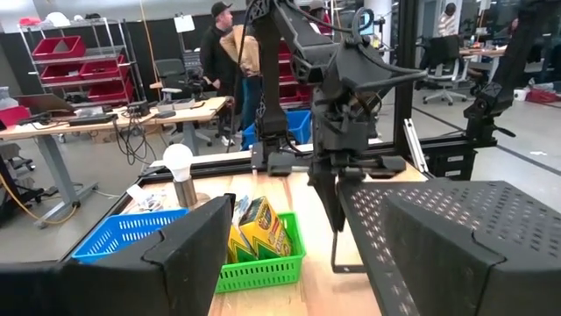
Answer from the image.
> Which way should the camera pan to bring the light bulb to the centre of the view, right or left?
Left
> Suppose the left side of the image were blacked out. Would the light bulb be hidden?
Yes
